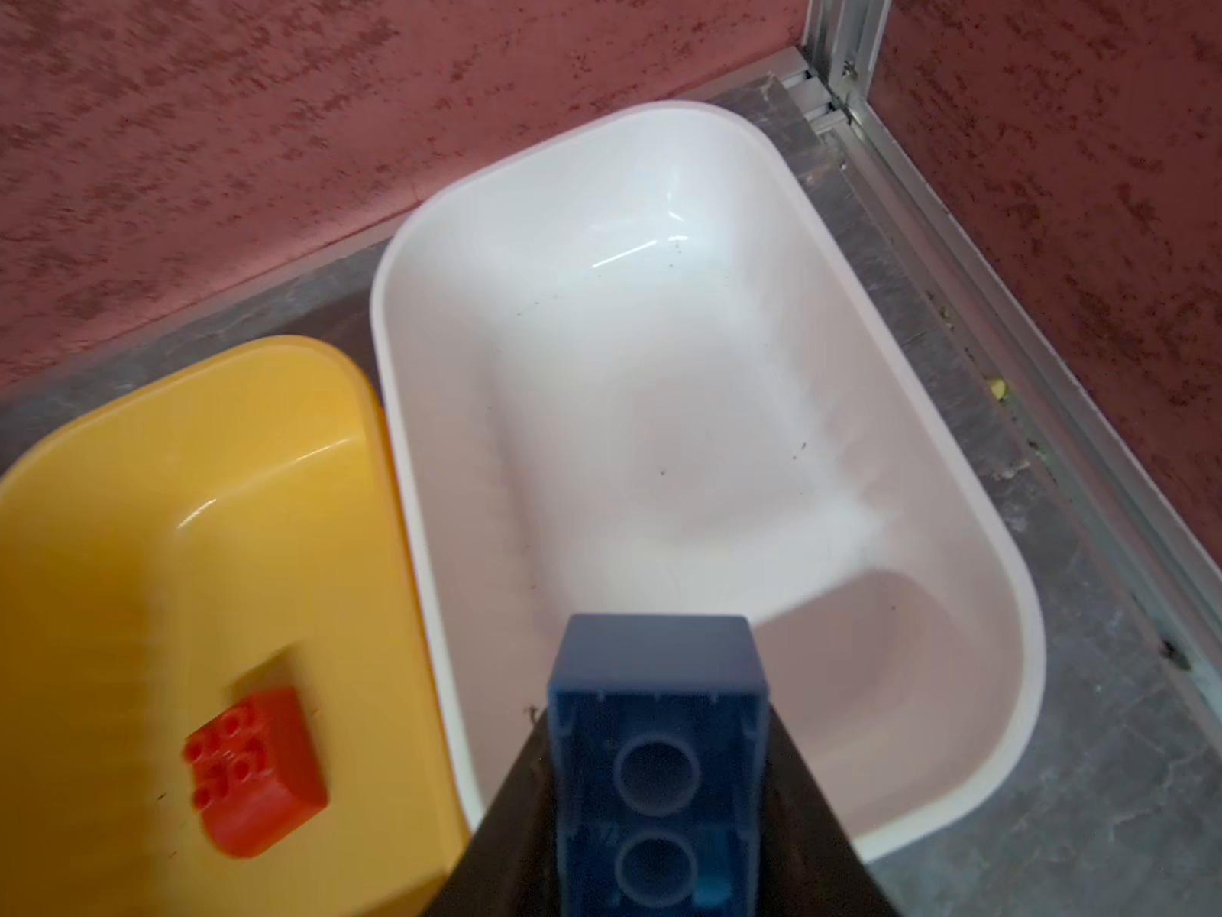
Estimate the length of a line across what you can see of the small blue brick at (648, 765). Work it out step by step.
Real span ≈ 3.0 cm
Edges: (554, 765), (763, 765)
Span in pixels = 763 − 554 = 209 px
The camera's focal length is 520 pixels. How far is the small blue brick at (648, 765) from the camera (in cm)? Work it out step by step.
Depth = focal length × real span ÷ span in pixels = 520 × 3.0 ÷ 209 = 7.5 cm
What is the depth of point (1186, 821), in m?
0.17
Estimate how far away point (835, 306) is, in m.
0.18
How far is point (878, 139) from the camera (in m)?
0.34
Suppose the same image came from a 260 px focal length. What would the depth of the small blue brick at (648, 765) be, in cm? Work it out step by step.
Depth = focal length × real span ÷ span in pixels = 260 × 3.0 ÷ 209 = 3.7 cm
